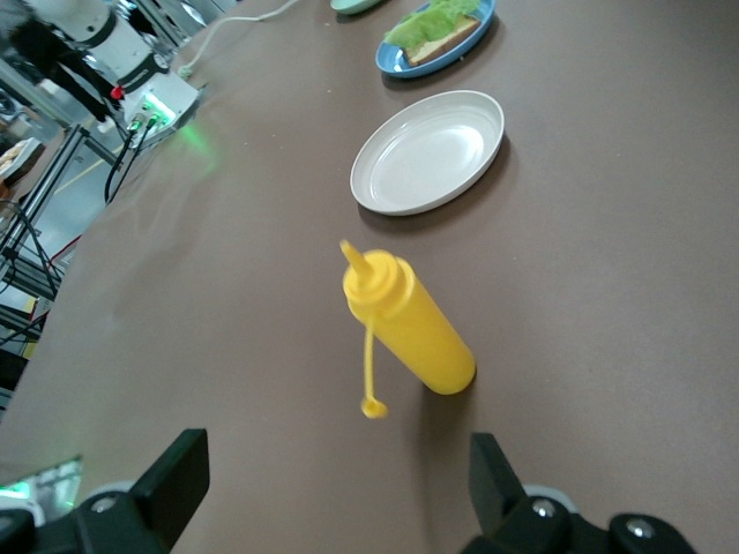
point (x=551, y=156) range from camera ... 459 mm
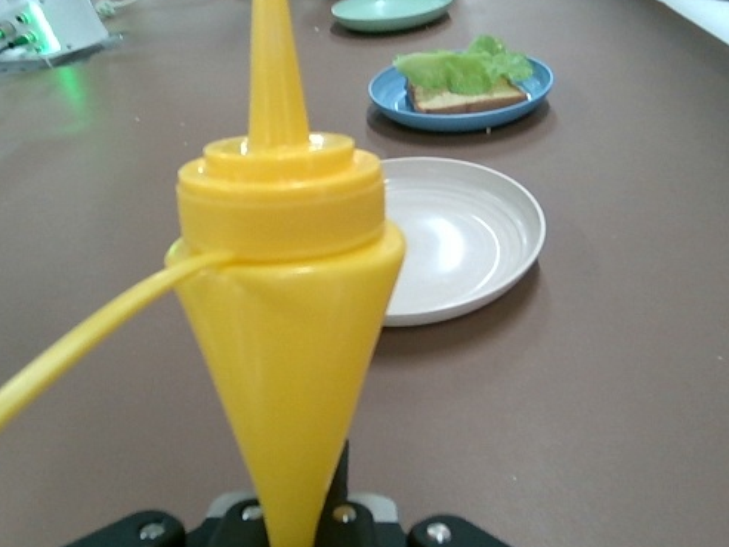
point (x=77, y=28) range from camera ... 996 mm
